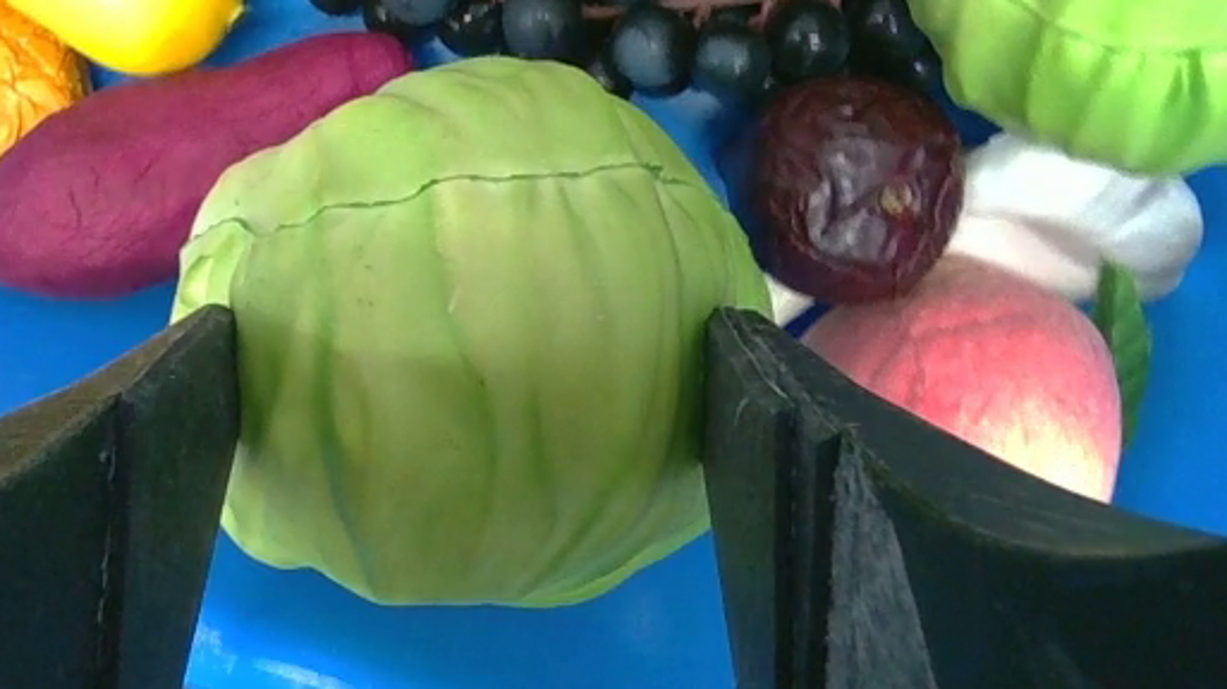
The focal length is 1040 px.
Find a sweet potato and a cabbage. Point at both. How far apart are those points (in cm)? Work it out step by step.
Sweet potato: at (75, 226), depth ~ 23.2 cm
Cabbage: at (474, 254), depth ~ 12.7 cm
Gap across the image ~ 9.5 cm
Depth gap = 23.2 - 12.7 = 10.5 cm
Distance = sqrt(gap across the image**2 + depth gap**2) = sqrt(9.5**2 + 10.5**2) = 14.2 cm
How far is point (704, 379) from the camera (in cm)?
13.7
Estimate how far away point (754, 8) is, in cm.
24.1
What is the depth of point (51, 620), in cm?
8.1
